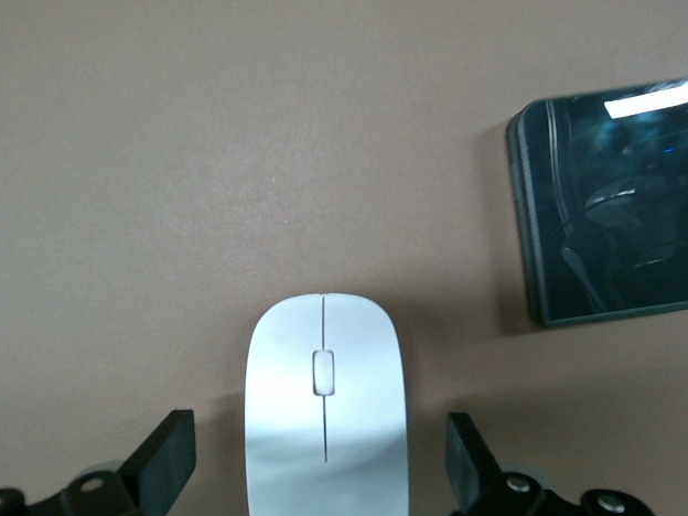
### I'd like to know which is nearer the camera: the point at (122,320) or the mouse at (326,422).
the mouse at (326,422)

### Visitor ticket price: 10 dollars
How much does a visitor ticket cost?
10 dollars

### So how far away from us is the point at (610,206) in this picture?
15.7 centimetres

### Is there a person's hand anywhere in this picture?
No, there is no person's hand in view.

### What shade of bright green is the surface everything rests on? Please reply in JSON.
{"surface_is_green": false, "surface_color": "beige-brown"}

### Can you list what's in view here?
I can see a white computer mouse, a dark glossy rectangular object and two black gripper fingers on a plain surface.

